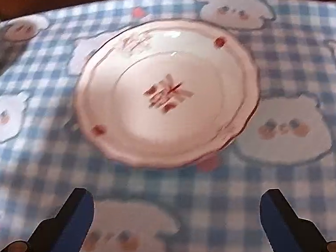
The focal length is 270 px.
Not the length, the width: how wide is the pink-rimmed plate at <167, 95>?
~17.3 centimeters.
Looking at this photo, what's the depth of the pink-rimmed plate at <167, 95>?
~27.4 centimeters.
